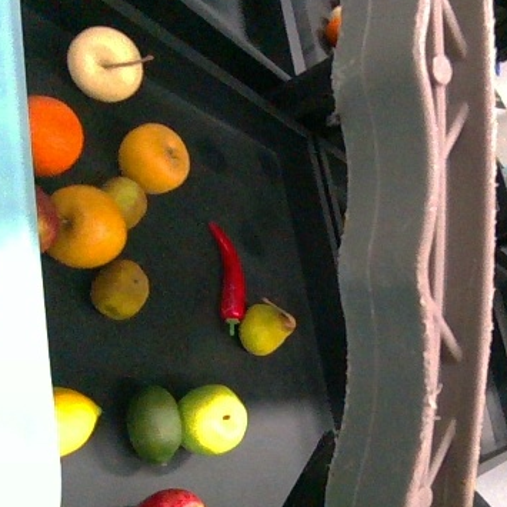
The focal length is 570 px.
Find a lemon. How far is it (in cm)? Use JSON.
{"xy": [73, 420], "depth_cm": 47.1}
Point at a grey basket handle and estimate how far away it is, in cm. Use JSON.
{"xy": [6, 250], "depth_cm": 21.6}
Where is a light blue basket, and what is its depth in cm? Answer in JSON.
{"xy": [9, 367], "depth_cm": 22.6}
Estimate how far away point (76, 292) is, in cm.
57.6
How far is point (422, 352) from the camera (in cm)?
6.2
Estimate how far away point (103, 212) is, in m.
0.55
